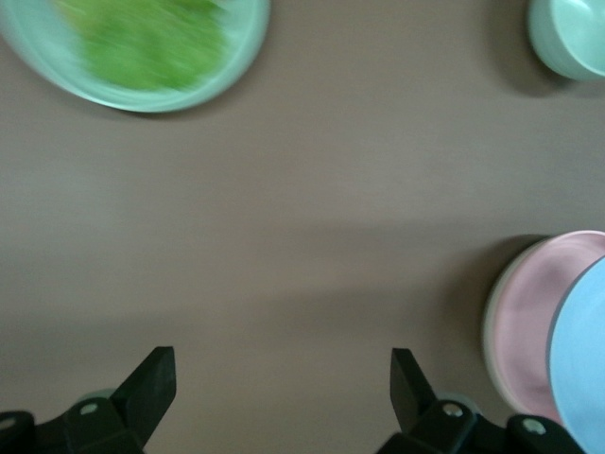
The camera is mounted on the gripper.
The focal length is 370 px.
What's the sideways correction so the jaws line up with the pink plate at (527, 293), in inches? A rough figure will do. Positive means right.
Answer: +9
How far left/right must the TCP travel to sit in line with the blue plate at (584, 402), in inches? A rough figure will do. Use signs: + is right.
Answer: +7
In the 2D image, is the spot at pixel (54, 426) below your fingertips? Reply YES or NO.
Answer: YES
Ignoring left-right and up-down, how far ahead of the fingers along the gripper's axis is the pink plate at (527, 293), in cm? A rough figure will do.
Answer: 20
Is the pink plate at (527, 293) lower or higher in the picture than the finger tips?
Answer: higher
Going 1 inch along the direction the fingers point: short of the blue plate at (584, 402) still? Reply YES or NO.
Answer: YES
